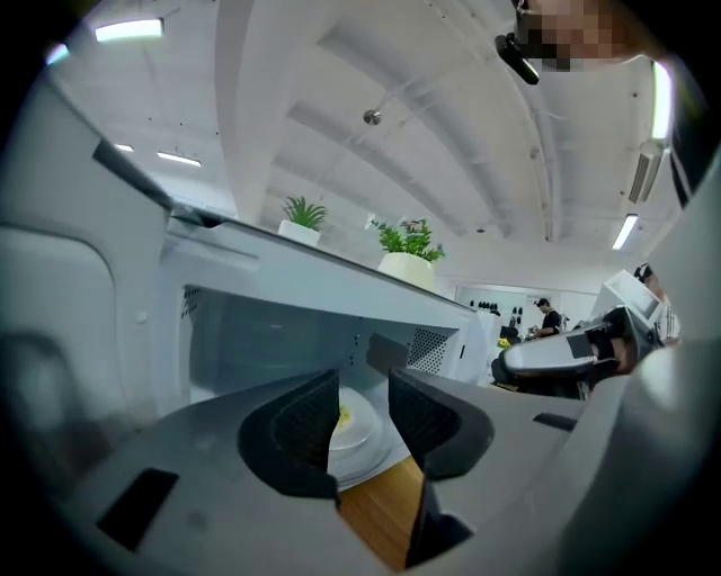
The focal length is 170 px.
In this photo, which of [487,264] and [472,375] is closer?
[472,375]

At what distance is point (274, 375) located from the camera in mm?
287

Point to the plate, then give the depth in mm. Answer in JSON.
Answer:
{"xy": [358, 432], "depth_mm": 190}

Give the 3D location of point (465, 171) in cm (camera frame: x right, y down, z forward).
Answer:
(175.2, -201.1, 232.9)

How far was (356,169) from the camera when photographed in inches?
125.10

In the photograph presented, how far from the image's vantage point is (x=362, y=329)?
1.289 feet

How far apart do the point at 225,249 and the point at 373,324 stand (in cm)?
32.9

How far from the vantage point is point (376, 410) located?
256 millimetres

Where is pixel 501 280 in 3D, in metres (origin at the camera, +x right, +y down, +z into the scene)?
(3.977, -0.218, 4.124)

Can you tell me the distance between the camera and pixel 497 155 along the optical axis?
1.889 m

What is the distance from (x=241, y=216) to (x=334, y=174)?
235.2cm

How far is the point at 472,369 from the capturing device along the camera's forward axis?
22.4 centimetres

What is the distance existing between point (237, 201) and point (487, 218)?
5.577m

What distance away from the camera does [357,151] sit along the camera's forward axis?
2716mm

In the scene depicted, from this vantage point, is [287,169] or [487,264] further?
[487,264]

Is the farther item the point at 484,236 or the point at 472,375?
the point at 484,236

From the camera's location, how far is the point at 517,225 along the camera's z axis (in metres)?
3.353

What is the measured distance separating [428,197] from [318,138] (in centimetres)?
269.9
